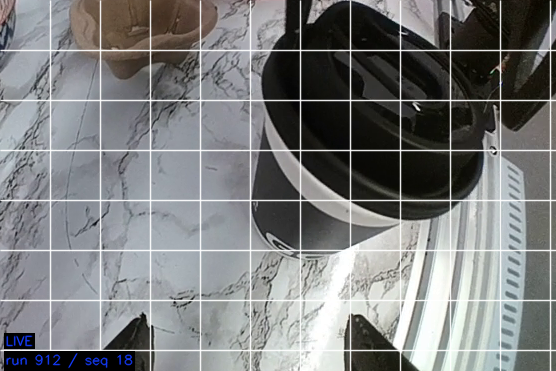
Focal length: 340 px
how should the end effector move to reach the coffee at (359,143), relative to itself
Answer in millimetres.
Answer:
The move is 31mm to the right, 53mm up and 22mm forward.
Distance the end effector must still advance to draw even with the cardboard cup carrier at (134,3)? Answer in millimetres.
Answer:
221mm or so.
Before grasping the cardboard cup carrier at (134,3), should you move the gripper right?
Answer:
no
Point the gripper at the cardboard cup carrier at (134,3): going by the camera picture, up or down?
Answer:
Up, as the camera sees it.
